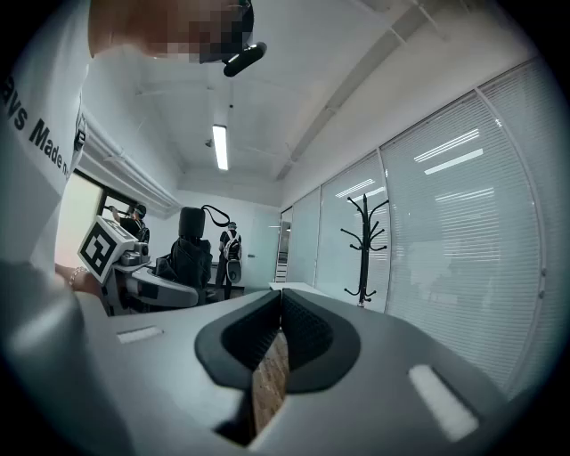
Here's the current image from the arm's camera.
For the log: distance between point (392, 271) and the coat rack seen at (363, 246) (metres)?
My estimate is 0.51 m.
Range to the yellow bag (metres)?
I don't see a yellow bag.
